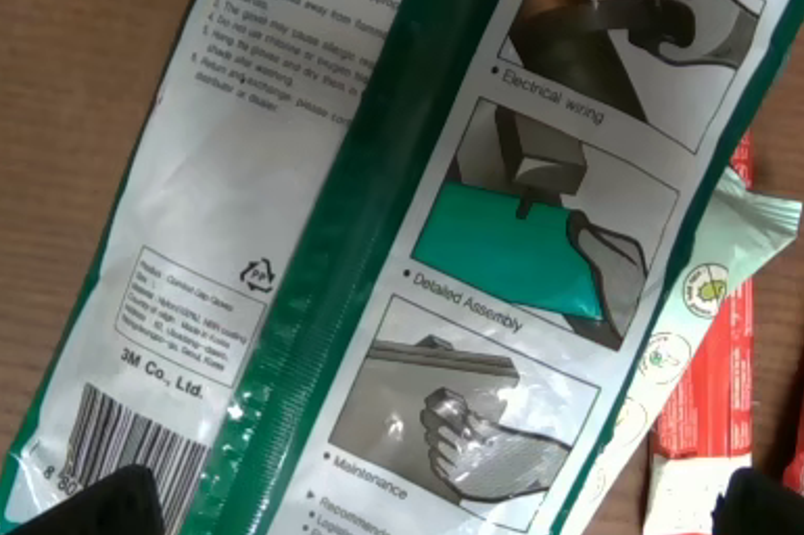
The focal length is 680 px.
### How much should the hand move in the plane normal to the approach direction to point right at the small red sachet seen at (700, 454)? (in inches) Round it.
Right: 3 in, down: 2 in

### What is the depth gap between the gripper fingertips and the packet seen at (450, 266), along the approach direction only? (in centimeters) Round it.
About 6 cm

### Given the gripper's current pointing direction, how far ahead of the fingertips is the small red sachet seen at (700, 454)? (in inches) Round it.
About 3 in

